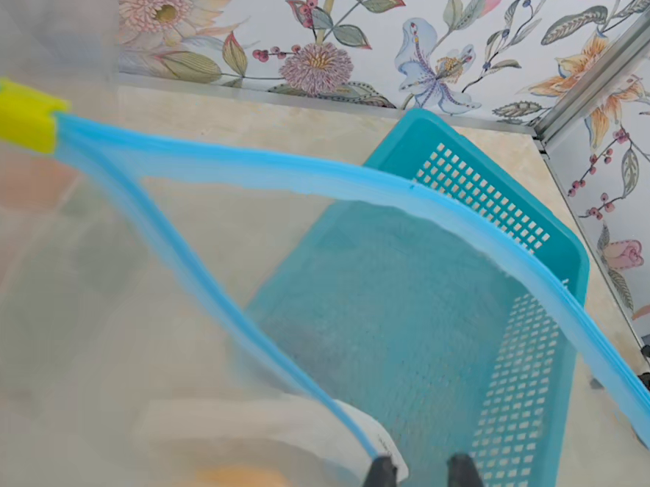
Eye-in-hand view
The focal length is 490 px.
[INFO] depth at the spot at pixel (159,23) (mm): 520
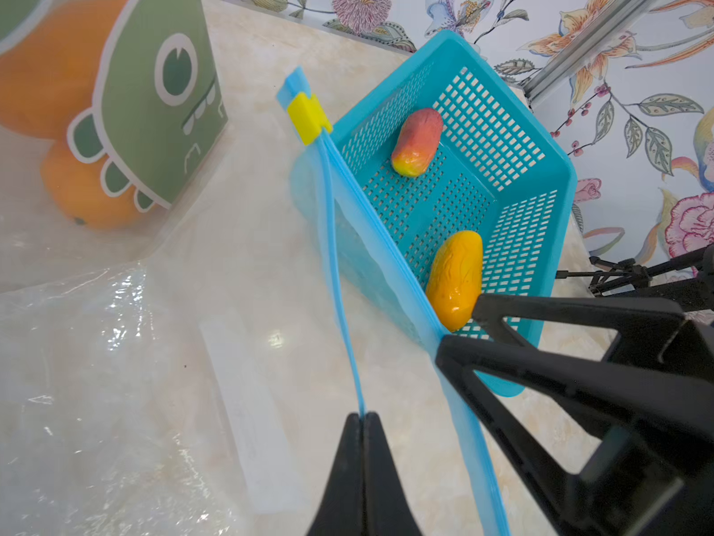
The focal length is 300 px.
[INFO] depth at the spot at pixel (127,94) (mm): 178
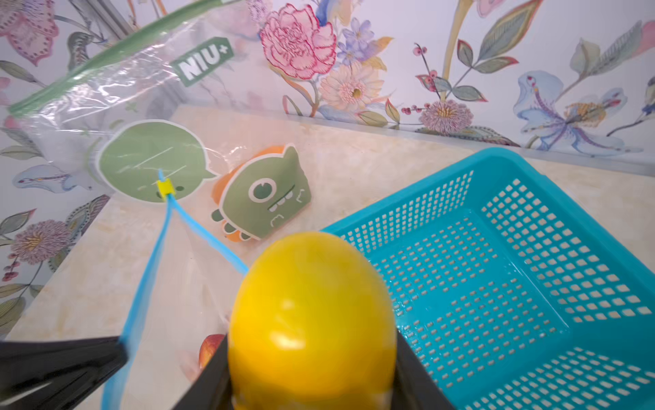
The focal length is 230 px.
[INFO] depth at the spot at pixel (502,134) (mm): 440
